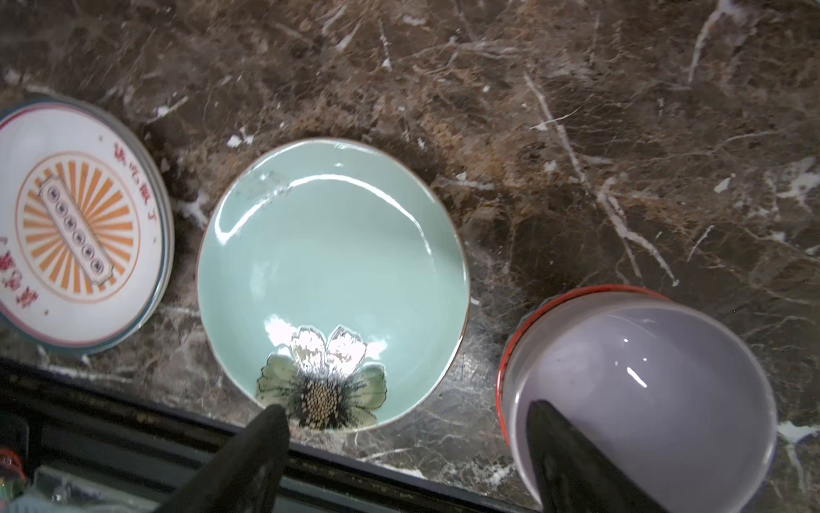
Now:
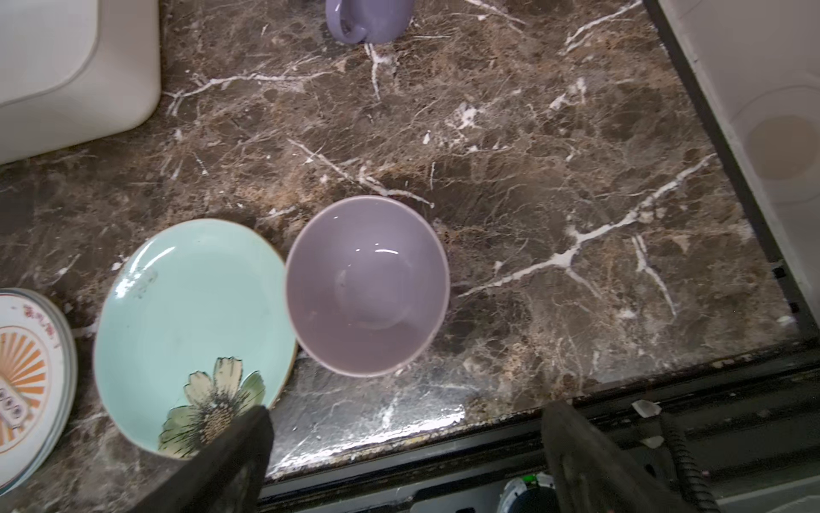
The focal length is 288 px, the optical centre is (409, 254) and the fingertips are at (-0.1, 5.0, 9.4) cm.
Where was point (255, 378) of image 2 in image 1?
[376, 372]
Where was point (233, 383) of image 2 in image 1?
[349, 364]
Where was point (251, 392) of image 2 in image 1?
[368, 385]
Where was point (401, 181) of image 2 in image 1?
[653, 228]
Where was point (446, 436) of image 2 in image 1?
out of view
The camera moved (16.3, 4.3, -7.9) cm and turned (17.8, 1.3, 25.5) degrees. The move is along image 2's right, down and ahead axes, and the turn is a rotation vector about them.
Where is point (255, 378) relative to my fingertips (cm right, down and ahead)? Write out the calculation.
In image 1: (376, 372)
Lens distortion: small
Corrected for the turn = (376, 372) rotated by (-17.8, -1.3, -25.5) degrees = (450, 499)
Parallax in x = 450 − 255 = 195 px
Pixels from centre = 450 − 409 = 41 px
Depth = (focal length × move right − pixels from centre × move ahead) ÷ parallax = (288 × 16.3 − 41 × (-7.9)) ÷ 195 = (4694.4 − (-323.9)) ÷ 195 = 5018.3 ÷ 195 = 25.7 cm
Right of the camera ≈ -13.9 cm
Down from the camera ≈ 10.4 cm
From the fingertips = (right, down, depth) − fingertips = (-13.9, 10.4, 25.7) − (-0.1, 5.0, 9.4) = (-13.8, 5.4, 16.3) cm
If I closed now, would that point be between the fingertips? no
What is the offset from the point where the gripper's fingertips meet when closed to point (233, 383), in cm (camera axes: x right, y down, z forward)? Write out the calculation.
In image 1: (349, 364)
Lens distortion: small
Corrected for the turn = (349, 364) rotated by (-17.8, -1.3, -25.5) degrees = (416, 504)
Parallax in x = 416 − 233 = 183 px
Pixels from centre = 416 − 409 = 7 px
Depth = (focal length × move right − pixels from centre × move ahead) ÷ parallax = (288 × 16.3 − 7 × (-7.9)) ÷ 183 = (4694.4 − (-55.3)) ÷ 183 = 4749.7 ÷ 183 = 26.0 cm
Right of the camera ≈ -16.0 cm
Down from the camera ≈ 11.0 cm
From the fingertips = (right, down, depth) − fingertips = (-16.0, 11.0, 26.0) − (-0.1, 5.0, 9.4) = (-15.9, 6.0, 16.6) cm
If I closed now, would that point be between the fingertips? no
